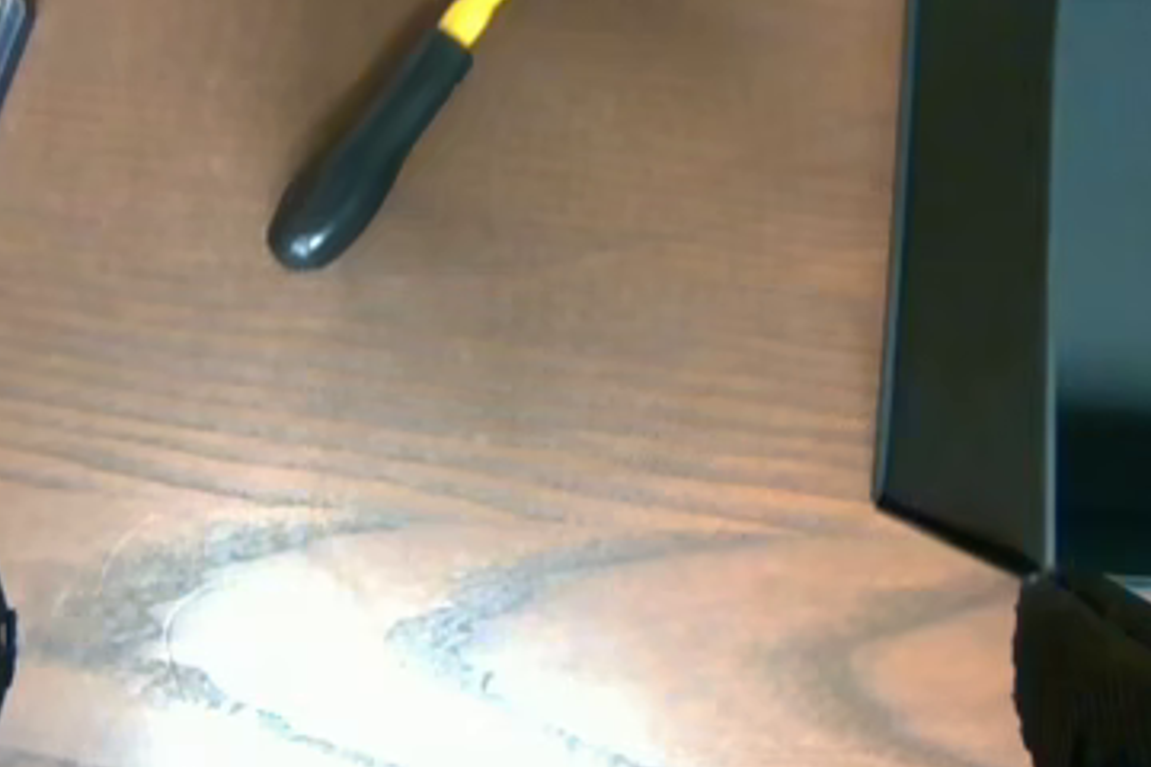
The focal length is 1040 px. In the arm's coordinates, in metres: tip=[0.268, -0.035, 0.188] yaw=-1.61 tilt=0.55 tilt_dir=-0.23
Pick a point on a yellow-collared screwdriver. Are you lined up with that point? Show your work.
Yellow-collared screwdriver: at (337, 193)
Where the gripper would land: (430, 422)
Gap right in the picture ≈ -0.026 m
Gap up in the picture ≈ 0.062 m
Picture right, in the arm's axes = (cos(yaw), sin(yaw)) = (cos(-1.61), sin(-1.61)) = (-0.039, -0.999)
Picture up, in the arm's axes = (-sin(yaw), cos(yaw)) = (0.999, -0.039)
Move = gap right × picture right + gap up × picture up = -0.026 × (-0.039, -0.999) + 0.062 × (0.999, -0.039) = (0.063, 0.024) m
Target = tip + move = (0.268, -0.035) + (0.063, 0.024) = (0.331, -0.011) m
Distance to move = √(0.063² + 0.024²) = 0.067 m
Lined up (within 0.02 m)? 0.067 ≥ 0.02, so no
